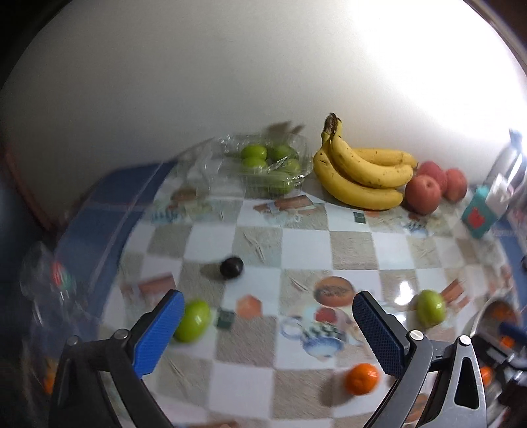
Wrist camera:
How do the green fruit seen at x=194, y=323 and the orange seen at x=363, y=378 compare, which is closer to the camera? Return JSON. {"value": "orange"}
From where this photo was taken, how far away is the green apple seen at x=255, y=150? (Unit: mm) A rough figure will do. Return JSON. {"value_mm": 366}
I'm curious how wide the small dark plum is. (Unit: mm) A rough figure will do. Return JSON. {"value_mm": 30}
